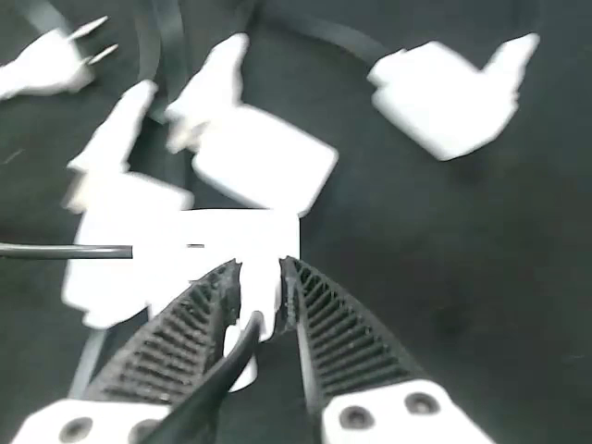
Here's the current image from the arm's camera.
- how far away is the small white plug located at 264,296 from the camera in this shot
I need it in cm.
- 12.4 centimeters.
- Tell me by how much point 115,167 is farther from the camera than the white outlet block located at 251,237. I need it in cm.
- 2.7 centimeters.
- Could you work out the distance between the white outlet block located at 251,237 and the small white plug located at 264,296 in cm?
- 2.7 centimeters.
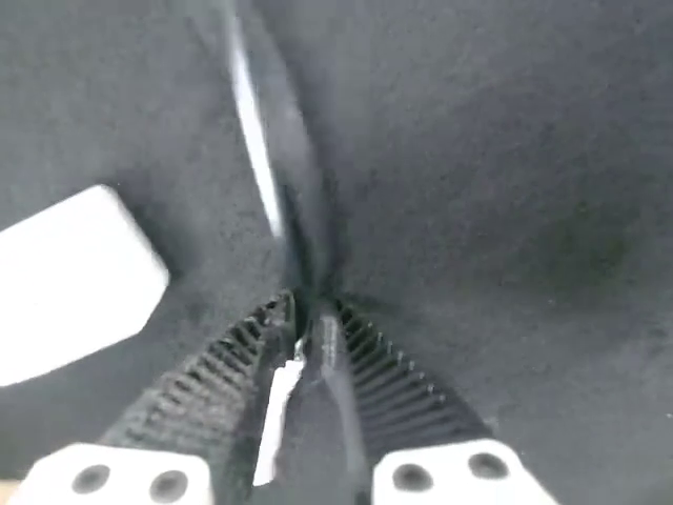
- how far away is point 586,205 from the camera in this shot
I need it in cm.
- 10.8 centimeters.
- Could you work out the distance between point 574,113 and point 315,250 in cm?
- 6.3 centimeters.
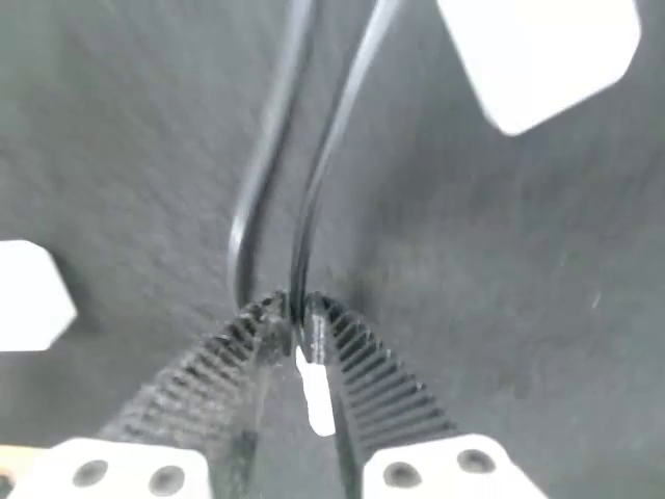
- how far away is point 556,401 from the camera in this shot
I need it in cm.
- 17.9 centimeters.
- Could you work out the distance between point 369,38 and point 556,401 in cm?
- 14.8 centimeters.
